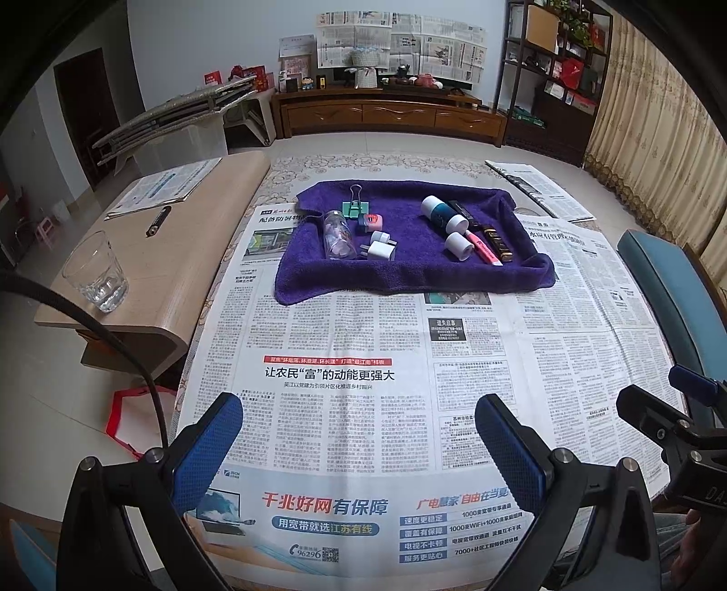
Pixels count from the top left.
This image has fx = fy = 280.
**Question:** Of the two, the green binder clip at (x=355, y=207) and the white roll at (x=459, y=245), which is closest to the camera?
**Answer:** the white roll

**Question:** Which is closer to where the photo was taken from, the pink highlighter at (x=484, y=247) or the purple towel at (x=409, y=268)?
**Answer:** the purple towel

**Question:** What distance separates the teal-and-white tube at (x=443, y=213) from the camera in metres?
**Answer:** 0.382 m

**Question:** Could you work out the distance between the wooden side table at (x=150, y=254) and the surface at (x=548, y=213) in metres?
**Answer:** 0.750 m

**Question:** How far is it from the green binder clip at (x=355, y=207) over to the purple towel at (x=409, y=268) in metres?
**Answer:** 0.164 m

